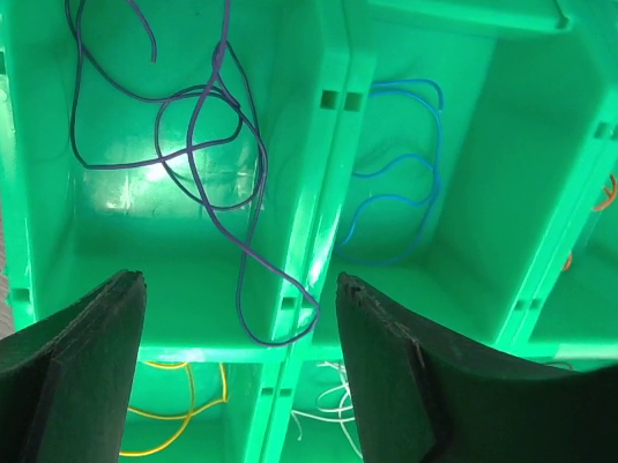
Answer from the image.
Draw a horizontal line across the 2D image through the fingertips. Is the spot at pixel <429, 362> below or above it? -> The spot at pixel <429, 362> appears below the fingertips in the 2D image.
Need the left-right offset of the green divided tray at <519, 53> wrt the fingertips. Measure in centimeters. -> About 14.0 centimeters right.
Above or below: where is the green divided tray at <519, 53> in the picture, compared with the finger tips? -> The green divided tray at <519, 53> appears above the finger tips in the picture.
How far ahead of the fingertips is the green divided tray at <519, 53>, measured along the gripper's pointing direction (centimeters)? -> That'd be 13.0 centimeters.
